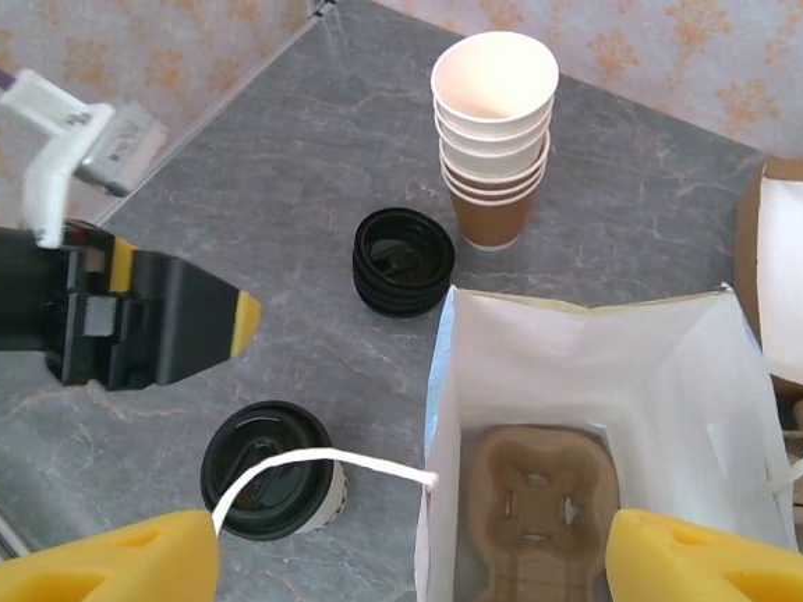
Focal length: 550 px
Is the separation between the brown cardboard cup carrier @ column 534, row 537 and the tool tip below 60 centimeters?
Yes
